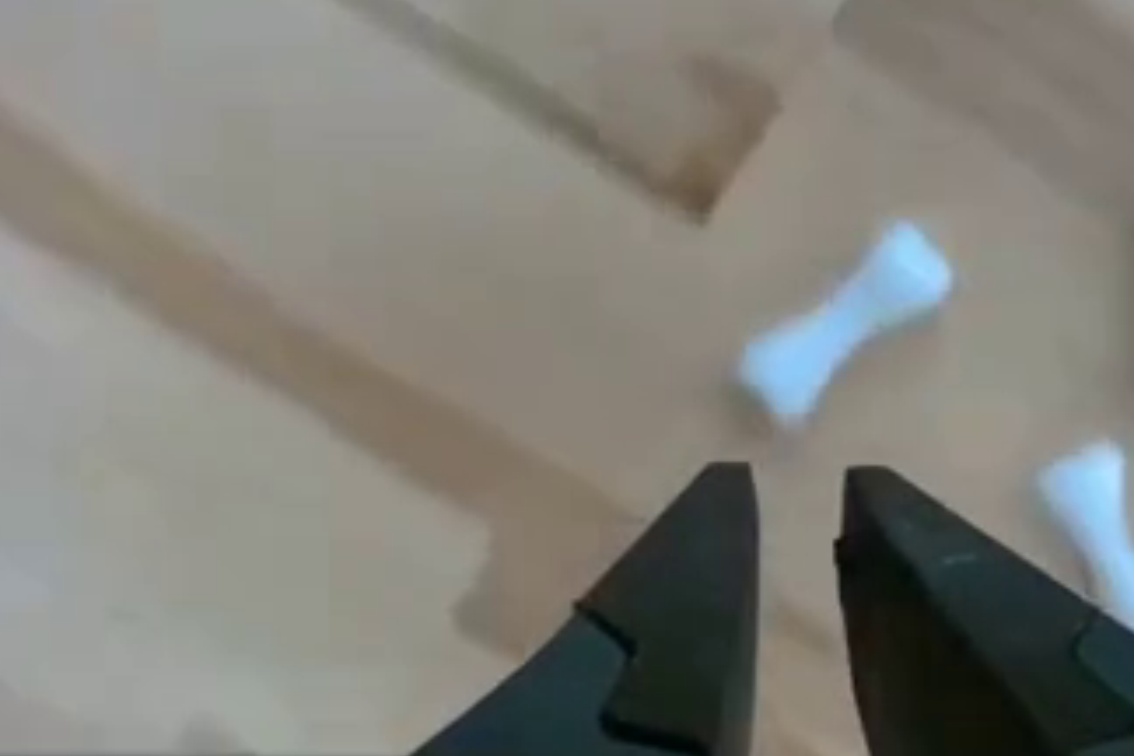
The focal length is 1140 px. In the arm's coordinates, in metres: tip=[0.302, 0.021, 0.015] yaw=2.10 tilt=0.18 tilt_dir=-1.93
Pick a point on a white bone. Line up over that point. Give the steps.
White bone: at (897, 288)
Going straight down, the gripper lands at: (824, 456)
Offset right in the picture ≈ 0.008 m
Offset up in the picture ≈ 0.020 m
Picture right, in the arm's axes = (cos(yaw), sin(yaw)) = (cos(2.10), sin(2.10)) = (-0.505, 0.863)
Picture up, in the arm's axes = (-sin(yaw), cos(yaw)) = (-0.863, -0.505)
Move = offset right × picture right + offset up × picture up = 0.008 × (-0.505, 0.863) + 0.020 × (-0.863, -0.505) = (-0.021, -0.003) m
Target = tip + move = (0.302, 0.021) + (-0.021, -0.003) = (0.281, 0.018) m
Distance to move = √((-0.021)² + (-0.003)²) = 0.021 m
Lined up before the move (within 0.02 m)? 0.021 ≥ 0.02, so no
